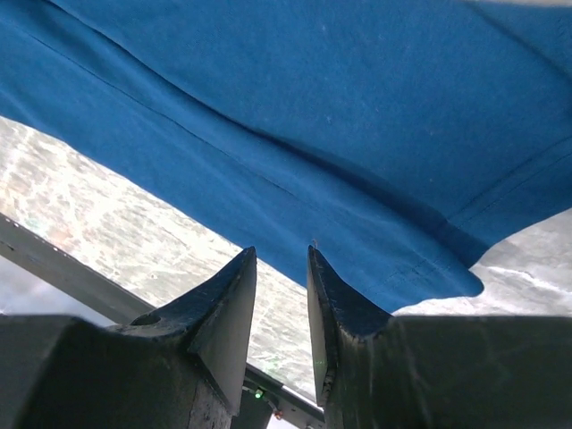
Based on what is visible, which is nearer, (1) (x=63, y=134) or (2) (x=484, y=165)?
(2) (x=484, y=165)

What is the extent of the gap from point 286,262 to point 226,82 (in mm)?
131

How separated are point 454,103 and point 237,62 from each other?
9.8 centimetres

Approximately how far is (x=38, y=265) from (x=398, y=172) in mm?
488

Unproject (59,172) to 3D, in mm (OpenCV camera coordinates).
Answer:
(-199, -35, 297)

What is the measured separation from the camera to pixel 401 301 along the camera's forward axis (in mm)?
235

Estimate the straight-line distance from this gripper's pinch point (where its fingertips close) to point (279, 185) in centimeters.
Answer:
6.7

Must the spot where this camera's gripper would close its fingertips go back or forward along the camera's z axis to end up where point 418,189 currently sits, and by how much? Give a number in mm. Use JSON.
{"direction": "forward", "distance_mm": 24}

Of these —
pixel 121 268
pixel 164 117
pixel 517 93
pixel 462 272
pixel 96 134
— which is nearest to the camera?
pixel 517 93

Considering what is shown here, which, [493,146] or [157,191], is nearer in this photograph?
[493,146]

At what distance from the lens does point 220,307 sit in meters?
0.084

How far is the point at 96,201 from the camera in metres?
0.305

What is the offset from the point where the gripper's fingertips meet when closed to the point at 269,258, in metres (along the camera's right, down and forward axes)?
(-0.012, 0.015, 0.108)

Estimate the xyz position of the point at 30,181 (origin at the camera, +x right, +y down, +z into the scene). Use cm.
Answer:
(-24.7, -2.9, 32.6)

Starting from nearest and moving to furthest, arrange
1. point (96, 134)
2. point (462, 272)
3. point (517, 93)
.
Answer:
point (517, 93) → point (462, 272) → point (96, 134)

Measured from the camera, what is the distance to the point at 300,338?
328 millimetres

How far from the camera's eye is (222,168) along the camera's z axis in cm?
21.5

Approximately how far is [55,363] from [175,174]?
0.217 m

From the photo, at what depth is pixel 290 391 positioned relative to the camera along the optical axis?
432 mm

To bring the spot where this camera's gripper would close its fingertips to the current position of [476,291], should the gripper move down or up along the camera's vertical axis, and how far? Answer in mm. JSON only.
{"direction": "down", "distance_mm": 23}

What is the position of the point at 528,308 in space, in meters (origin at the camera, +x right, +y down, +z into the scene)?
(0.137, 0.056, 0.203)

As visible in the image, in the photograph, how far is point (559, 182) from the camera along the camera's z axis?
0.465ft

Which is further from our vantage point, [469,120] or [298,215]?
[298,215]

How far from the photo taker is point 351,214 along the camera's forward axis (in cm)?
20.0

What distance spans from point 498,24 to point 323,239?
0.143 metres

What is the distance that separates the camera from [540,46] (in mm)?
116

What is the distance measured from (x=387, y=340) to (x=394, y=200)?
15.6 centimetres
